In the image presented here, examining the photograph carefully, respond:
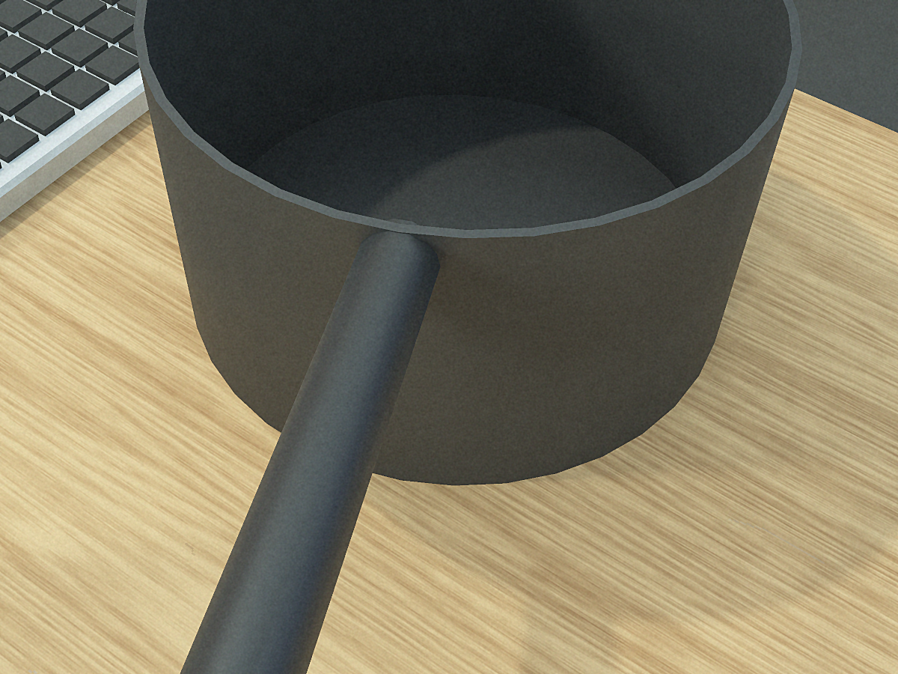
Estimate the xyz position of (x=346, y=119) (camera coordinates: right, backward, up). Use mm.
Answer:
(-41, -537, 88)

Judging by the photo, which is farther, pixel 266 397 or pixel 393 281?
pixel 266 397

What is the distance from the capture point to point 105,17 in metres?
0.556

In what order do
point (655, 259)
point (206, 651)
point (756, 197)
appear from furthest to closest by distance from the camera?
point (756, 197)
point (655, 259)
point (206, 651)

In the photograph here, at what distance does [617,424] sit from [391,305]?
13.3 cm

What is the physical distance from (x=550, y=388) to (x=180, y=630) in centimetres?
13.0

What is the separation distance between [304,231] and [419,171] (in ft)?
0.565

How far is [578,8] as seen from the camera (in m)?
0.505

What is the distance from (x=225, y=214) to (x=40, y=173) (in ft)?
0.541

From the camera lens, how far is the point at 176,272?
19.11 inches

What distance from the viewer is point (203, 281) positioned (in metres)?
0.417

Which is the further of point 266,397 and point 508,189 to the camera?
point 508,189

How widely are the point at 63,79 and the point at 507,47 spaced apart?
0.178 m

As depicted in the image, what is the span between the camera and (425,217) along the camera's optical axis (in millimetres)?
502

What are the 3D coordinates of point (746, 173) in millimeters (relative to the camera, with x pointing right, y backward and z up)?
(83, -371, 46)

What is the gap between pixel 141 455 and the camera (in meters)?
0.432

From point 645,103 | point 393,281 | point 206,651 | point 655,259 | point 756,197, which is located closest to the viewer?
point 206,651

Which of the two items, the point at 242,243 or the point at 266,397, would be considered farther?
the point at 266,397

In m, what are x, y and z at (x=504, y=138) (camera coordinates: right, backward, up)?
(0.022, -0.532, 0.079)

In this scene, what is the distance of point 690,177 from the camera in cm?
50.3

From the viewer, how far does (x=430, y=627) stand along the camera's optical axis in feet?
1.294

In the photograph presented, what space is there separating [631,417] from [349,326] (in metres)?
0.147

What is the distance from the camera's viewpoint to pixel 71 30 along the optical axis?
55.2 centimetres
